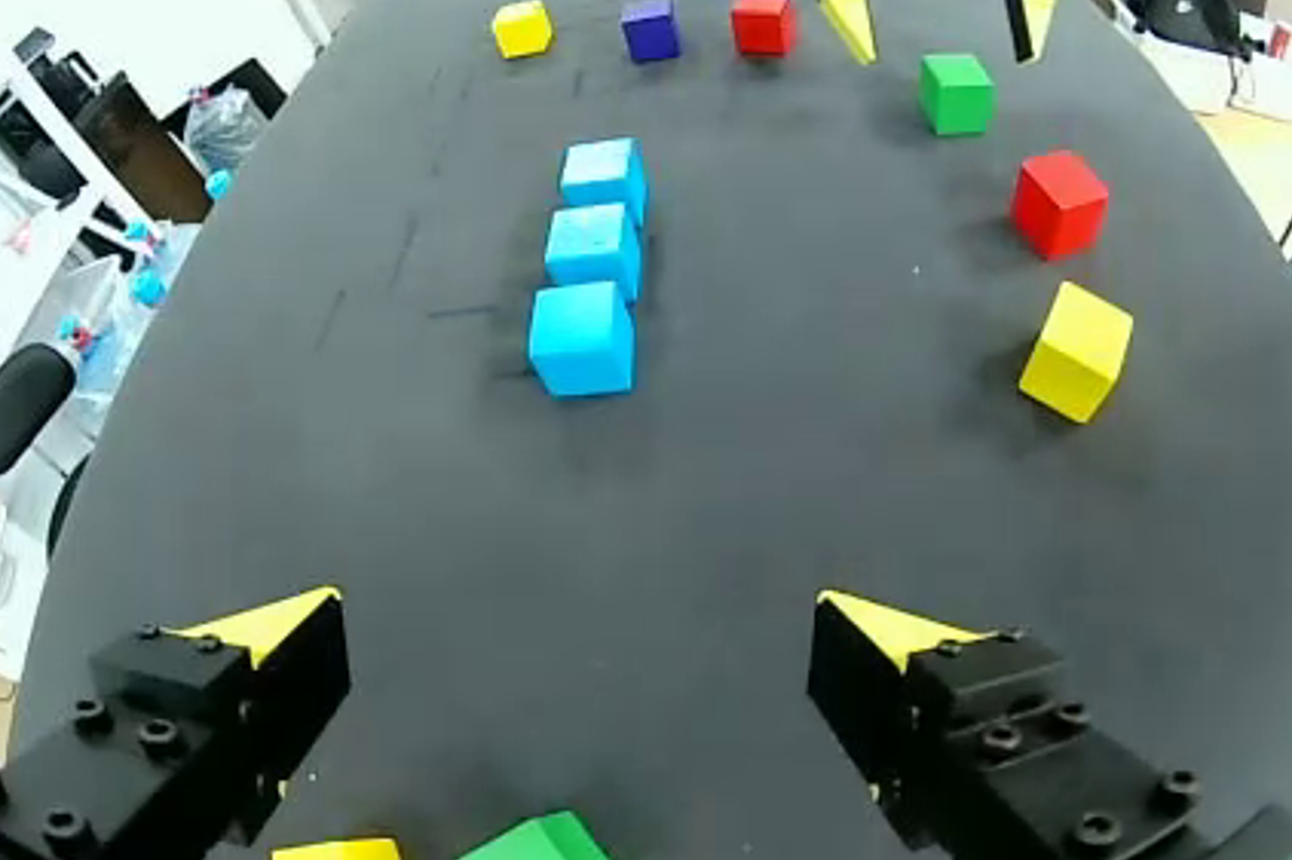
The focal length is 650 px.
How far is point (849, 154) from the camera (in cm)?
27.3
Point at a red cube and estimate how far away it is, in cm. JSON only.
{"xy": [1057, 191], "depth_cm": 19.2}
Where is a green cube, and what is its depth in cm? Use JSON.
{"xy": [956, 90], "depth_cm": 24.1}
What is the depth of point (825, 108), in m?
0.298
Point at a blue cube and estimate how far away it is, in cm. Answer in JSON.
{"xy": [583, 322], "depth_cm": 22.4}
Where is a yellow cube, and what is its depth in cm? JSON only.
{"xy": [1073, 368], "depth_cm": 16.1}
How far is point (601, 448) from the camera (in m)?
0.227
